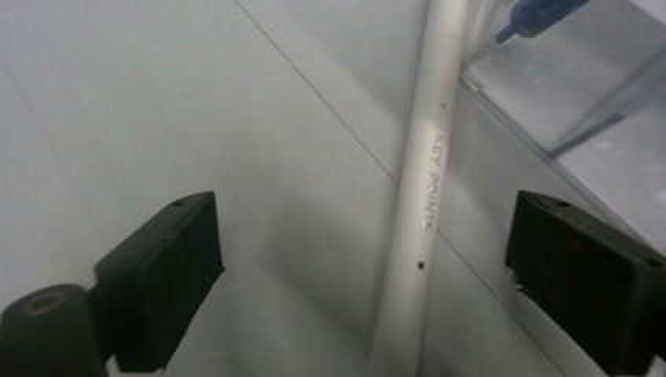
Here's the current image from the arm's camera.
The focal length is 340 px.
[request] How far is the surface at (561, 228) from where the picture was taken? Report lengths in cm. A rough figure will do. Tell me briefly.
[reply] Close to 7 cm.
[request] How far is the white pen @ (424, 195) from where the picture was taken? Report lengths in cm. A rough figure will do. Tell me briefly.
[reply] Close to 11 cm.
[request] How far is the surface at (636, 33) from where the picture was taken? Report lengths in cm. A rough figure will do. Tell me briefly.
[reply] Close to 11 cm.
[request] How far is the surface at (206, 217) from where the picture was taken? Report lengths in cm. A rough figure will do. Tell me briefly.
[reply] Close to 8 cm.
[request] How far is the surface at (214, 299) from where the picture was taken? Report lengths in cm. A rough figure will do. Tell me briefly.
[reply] Close to 11 cm.
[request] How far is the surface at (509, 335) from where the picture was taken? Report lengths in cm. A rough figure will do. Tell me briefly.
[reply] Close to 10 cm.
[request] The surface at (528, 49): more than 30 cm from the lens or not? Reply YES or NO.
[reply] NO
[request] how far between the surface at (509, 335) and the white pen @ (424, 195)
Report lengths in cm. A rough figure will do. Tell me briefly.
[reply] About 5 cm.
